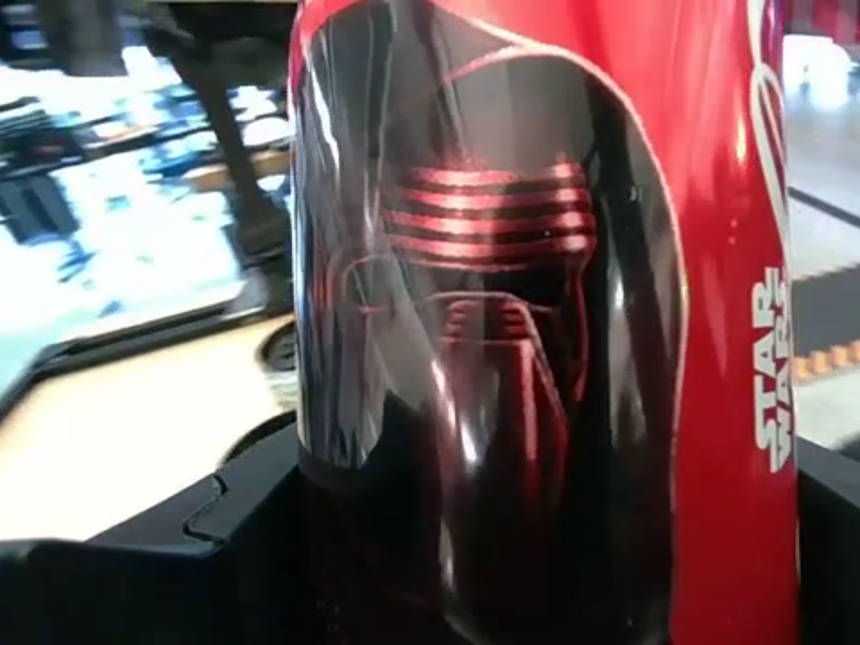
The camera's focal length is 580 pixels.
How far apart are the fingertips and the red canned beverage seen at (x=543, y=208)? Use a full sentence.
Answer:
The red canned beverage seen at (x=543, y=208) is located 55 millimetres from the end effector's fingertips.
